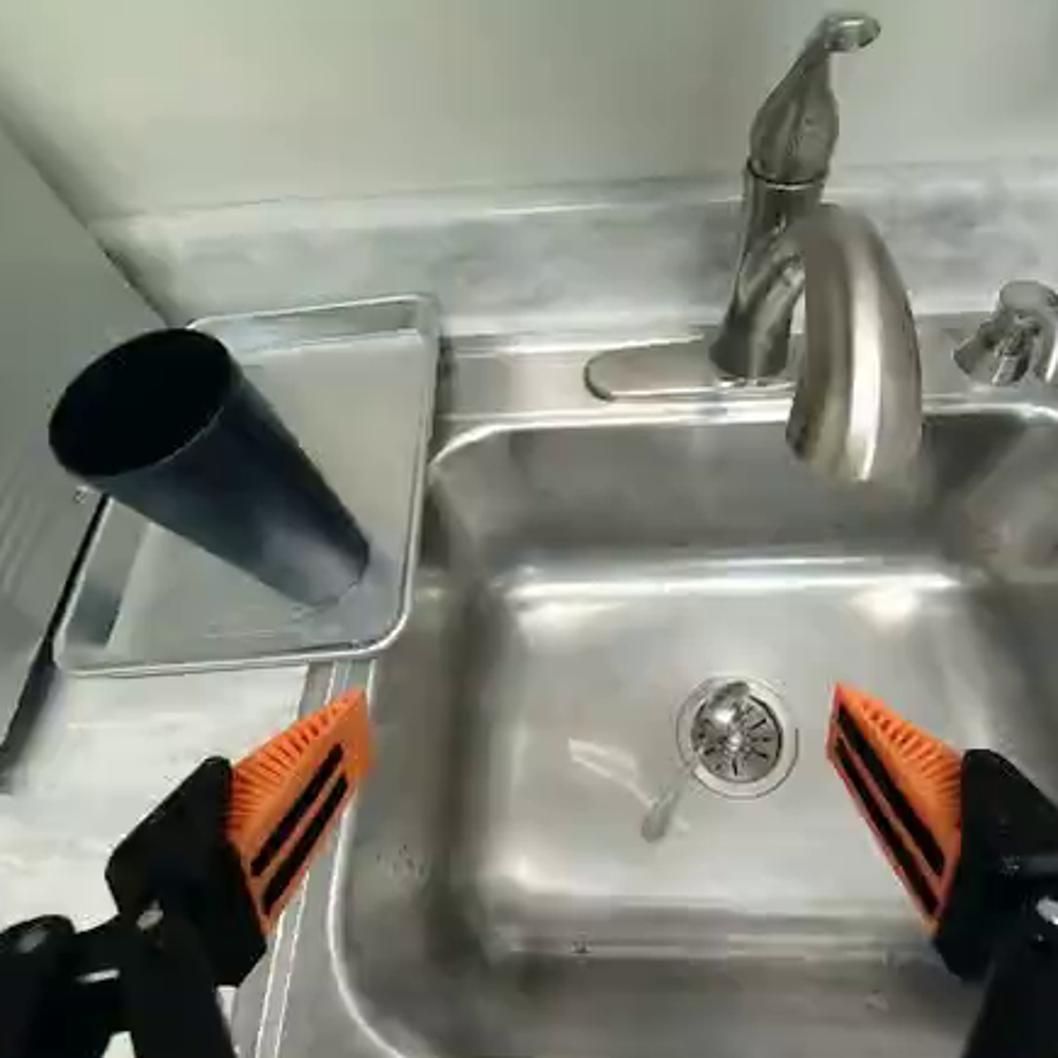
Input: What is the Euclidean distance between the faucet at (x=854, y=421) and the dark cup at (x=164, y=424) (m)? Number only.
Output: 0.341
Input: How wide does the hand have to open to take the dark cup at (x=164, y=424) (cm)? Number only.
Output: 8.2
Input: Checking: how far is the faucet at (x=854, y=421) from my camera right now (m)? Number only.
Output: 0.217
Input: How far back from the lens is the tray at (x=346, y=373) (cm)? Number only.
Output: 50.1
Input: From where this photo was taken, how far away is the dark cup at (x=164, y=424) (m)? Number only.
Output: 0.310
